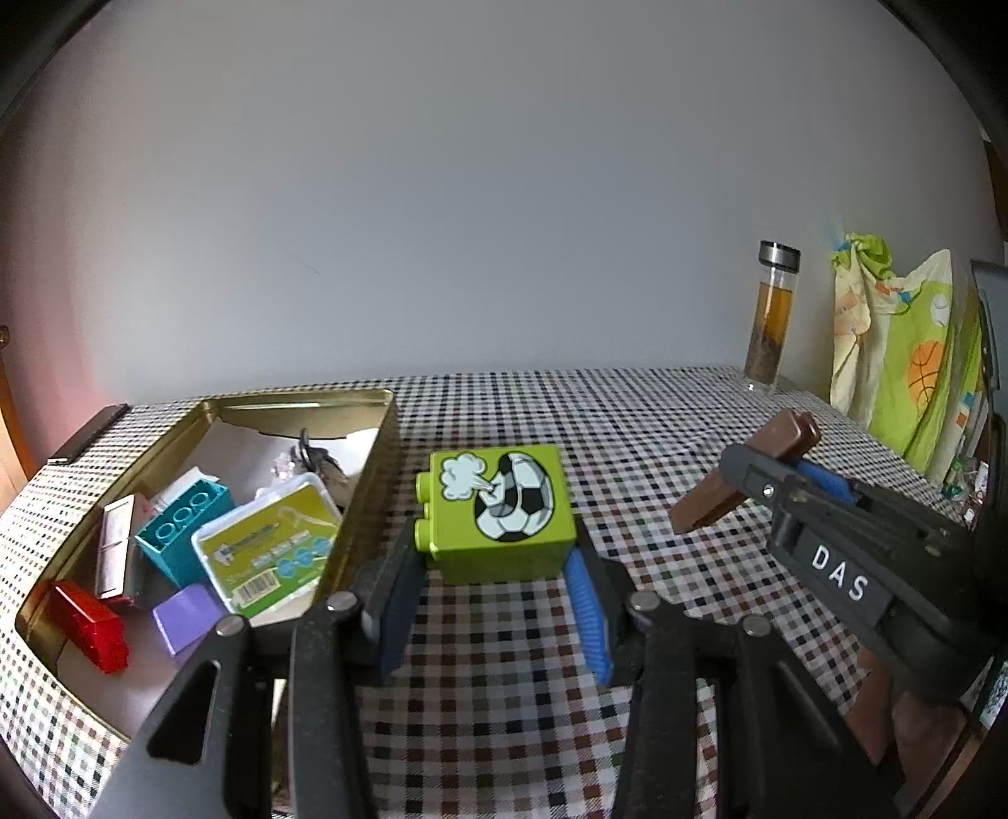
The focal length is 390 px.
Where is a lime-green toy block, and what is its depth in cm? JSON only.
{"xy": [498, 518], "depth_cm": 9.8}
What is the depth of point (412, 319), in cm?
44.2
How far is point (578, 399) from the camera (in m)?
0.409
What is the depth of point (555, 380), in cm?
45.3
